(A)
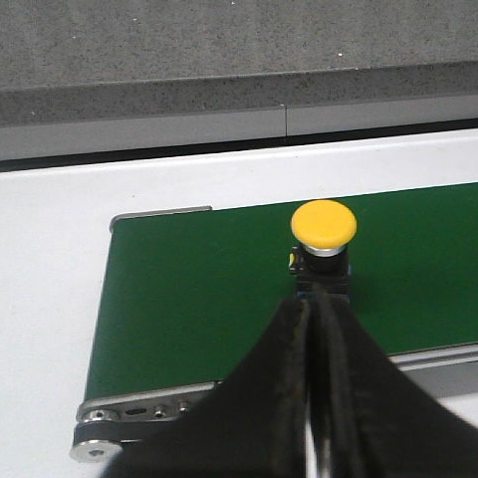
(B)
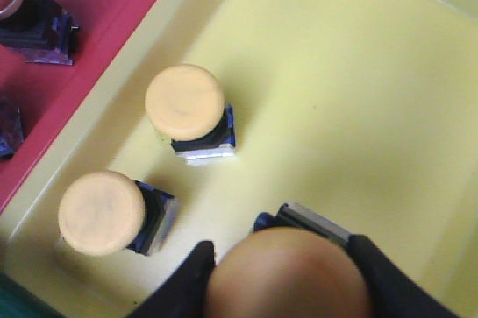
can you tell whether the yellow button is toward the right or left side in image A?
right

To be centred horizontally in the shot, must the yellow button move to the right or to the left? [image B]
right

